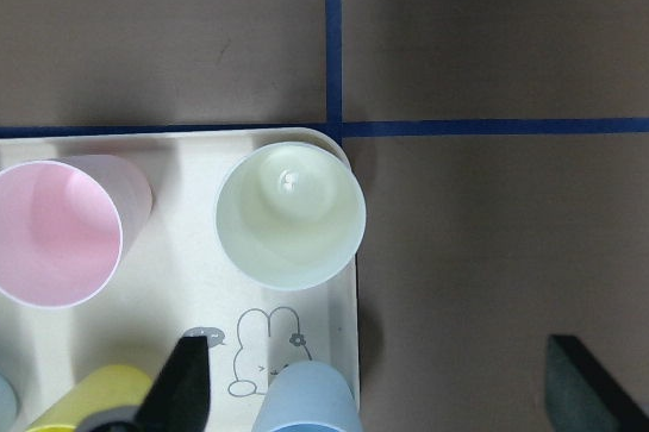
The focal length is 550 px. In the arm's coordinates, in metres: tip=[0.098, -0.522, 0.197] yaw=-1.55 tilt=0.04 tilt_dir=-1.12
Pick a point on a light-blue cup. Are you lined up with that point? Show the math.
Light-blue cup: at (309, 399)
Spot straight below the gripper: (355, 232)
Gap right in the picture ≈ -0.027 m
Gap up in the picture ≈ -0.103 m
Picture right, in the arm's axes = (cos(yaw), sin(yaw)) = (cos(-1.55), sin(-1.55)) = (0.021, -1.000)
Picture up, in the arm's axes = (-sin(yaw), cos(yaw)) = (1.000, 0.021)
Move = gap right × picture right + gap up × picture up = -0.027 × (0.021, -1.000) + (-0.103) × (1.000, 0.021) = (-0.104, 0.025) m
New position = tip + move = (0.098, -0.522) + (-0.104, 0.025) = (-0.006, -0.497) m
Length of the move = √((-0.104)² + 0.025²) = 0.107 m
Lined up (within 0.02 m)? 0.107 ≥ 0.02, so no
